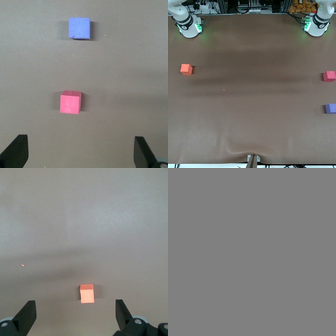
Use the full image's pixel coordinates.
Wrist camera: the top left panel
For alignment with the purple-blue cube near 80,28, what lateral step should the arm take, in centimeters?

2.7 centimeters left

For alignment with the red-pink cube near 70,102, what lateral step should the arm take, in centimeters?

6.1 centimeters left

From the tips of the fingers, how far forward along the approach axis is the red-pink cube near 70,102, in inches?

16.0 inches

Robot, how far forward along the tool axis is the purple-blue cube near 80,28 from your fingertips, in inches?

15.2 inches

